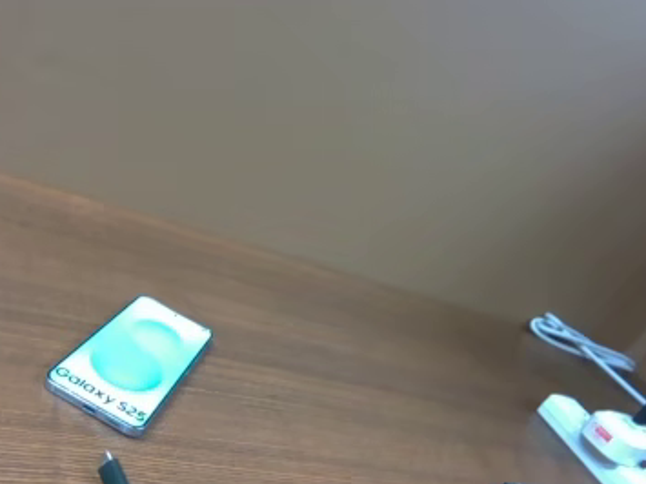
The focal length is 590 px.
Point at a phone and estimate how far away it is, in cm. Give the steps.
Pixel: (119, 375)
Edges: (93, 333), (172, 391)
Span in pixels = sqrt((172 - 93)^2 + (391 - 333)^2) = 98 px
Actual span: about 7.0 cm
Distance = focal length * actual span / span in pixels = 590 * 7.0 / 98 = 42.1 cm
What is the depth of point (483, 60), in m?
0.63
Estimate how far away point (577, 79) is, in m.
0.68
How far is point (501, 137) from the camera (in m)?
0.69
